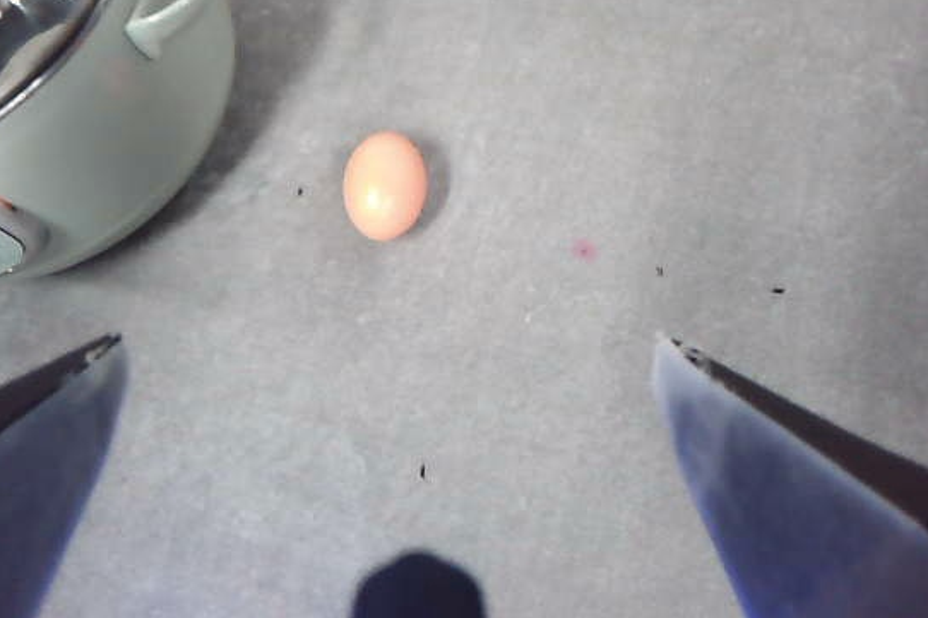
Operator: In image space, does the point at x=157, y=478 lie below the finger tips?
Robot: Yes.
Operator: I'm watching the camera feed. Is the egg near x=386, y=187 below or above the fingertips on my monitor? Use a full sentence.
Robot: In the photo, the egg near x=386, y=187 is above the fingertips.
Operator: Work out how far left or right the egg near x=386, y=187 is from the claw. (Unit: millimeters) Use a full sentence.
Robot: The lateral move that lines the hand up with the egg near x=386, y=187 is 11 millimeters to the left.
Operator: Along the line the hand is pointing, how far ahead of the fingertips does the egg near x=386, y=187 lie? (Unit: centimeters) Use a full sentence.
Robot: The fingertips would draw even with the egg near x=386, y=187 after a forward move of 24.0 centimeters.
